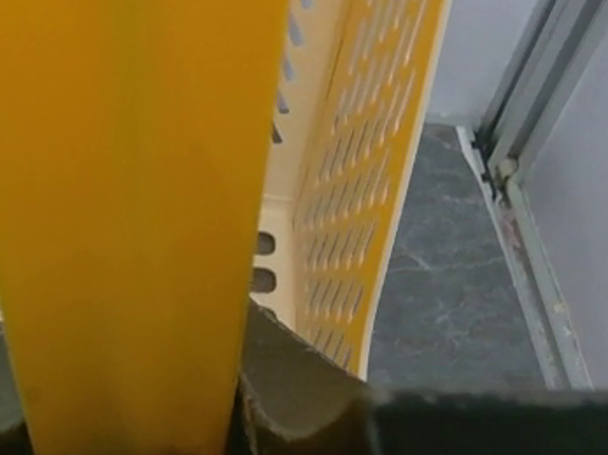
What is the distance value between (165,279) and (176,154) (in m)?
0.012

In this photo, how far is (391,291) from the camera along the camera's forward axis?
0.395 m

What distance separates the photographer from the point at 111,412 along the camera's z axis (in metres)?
0.067

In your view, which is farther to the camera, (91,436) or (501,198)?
(501,198)

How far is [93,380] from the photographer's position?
0.064m

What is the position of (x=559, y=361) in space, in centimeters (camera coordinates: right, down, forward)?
(12.2, 6.5, 40.8)

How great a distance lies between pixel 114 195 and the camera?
0.053 meters

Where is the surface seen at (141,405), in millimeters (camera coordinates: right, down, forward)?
(-15, 16, 68)

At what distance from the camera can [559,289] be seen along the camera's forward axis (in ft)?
1.488

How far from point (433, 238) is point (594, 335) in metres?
0.093

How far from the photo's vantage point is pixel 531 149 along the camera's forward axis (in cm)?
50.8

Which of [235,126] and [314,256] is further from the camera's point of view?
[314,256]

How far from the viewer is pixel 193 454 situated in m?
0.076

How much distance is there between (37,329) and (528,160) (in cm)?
48.4

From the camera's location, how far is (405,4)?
0.243 meters

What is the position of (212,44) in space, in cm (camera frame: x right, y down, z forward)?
(-0.6, -1.2, 4.9)

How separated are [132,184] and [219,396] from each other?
0.027 meters

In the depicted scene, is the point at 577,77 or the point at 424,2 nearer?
the point at 424,2

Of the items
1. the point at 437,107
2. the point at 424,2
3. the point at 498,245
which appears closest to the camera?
the point at 424,2

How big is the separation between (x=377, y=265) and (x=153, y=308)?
188 mm

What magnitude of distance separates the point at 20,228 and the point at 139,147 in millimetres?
11

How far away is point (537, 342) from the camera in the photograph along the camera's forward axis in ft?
1.316

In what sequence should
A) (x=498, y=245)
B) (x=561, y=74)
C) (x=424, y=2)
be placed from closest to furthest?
(x=424, y=2)
(x=498, y=245)
(x=561, y=74)
